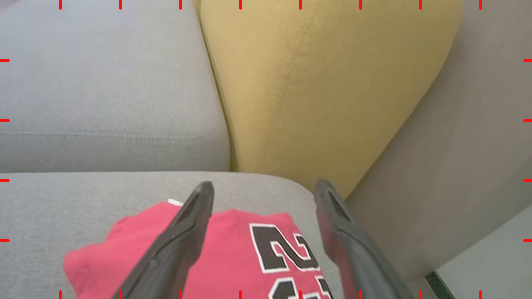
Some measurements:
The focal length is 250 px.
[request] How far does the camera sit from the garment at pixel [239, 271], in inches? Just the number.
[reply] 7.0
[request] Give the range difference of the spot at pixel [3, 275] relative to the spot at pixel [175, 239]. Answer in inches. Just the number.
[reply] 4.2
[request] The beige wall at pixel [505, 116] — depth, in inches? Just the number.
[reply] 14.9
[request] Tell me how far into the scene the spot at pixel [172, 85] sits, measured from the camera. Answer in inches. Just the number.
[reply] 20.8
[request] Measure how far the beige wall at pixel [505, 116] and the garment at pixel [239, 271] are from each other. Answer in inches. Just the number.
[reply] 17.9
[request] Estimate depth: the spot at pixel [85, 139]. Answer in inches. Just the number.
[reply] 15.3
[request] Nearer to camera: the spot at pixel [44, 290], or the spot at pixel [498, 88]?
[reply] spot at pixel [44, 290]
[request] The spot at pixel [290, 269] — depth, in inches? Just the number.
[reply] 7.7
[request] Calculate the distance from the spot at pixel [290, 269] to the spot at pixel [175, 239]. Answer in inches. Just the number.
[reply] 5.8
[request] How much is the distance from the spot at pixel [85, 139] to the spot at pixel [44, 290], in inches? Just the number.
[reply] 10.5
